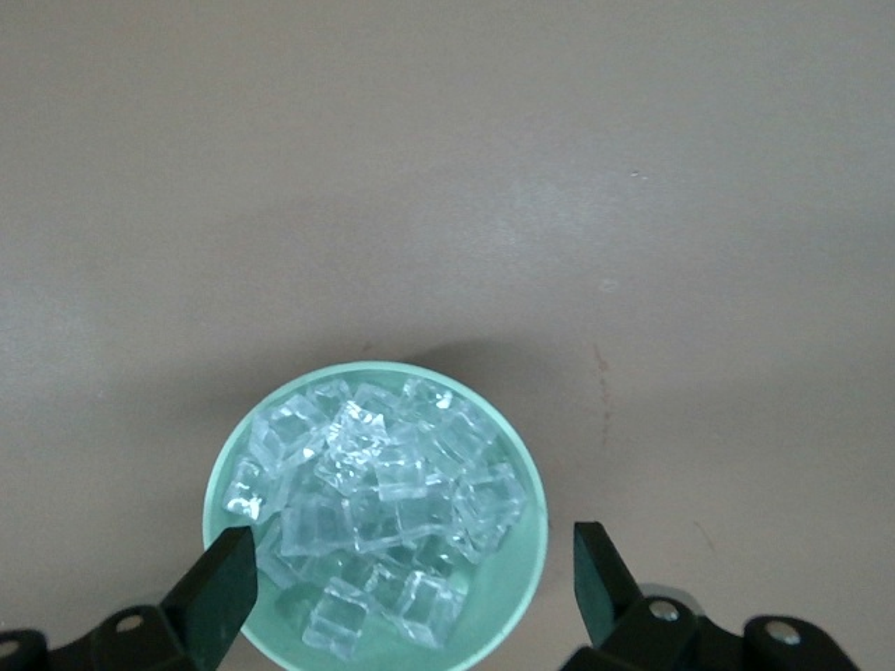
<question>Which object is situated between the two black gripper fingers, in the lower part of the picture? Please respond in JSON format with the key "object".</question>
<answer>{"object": "bowl"}</answer>
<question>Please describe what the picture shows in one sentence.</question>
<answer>The picture shows a pale green bowl filled with clear, ice-like cubes on a plain greyish-beige surface, with two black gripper fingers visible at the bottom edge.</answer>
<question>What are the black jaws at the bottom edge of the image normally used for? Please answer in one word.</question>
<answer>Gripping</answer>
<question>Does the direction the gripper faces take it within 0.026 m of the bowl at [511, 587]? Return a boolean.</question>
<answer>false</answer>
